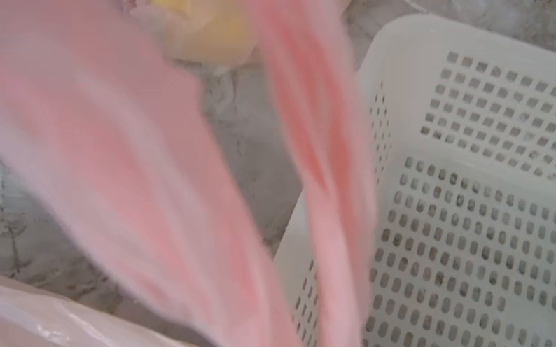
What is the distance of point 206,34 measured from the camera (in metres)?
0.361

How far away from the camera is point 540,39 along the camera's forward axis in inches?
16.69

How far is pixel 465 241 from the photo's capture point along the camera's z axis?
34.6cm

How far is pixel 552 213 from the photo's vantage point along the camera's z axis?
348 mm

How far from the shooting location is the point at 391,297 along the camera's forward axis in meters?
0.335

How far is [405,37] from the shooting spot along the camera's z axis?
0.310 meters

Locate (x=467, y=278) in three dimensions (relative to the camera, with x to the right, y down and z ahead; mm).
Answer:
(142, 73, 335)

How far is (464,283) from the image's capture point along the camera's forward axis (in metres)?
0.336

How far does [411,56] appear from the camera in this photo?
0.318 m

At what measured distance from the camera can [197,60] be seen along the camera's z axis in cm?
39.6
